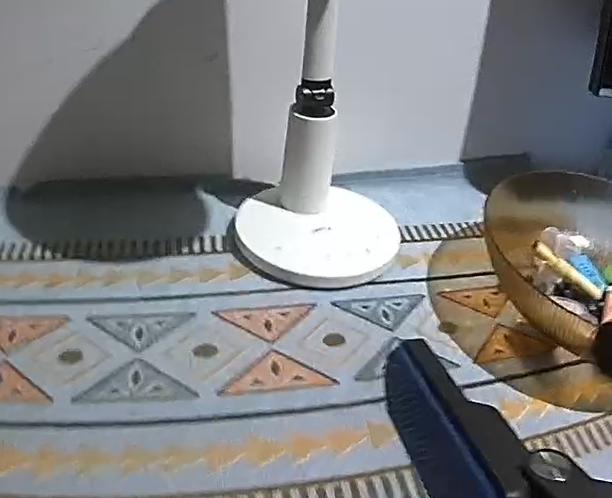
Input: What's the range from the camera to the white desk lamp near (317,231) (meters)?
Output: About 0.539 meters
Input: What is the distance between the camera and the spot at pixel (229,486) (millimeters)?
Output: About 329 millimeters
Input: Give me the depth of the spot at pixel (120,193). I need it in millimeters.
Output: About 579 millimeters
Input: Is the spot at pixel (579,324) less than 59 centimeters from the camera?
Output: Yes
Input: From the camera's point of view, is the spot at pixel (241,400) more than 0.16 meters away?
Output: Yes
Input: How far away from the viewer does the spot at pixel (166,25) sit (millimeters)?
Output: About 504 millimeters
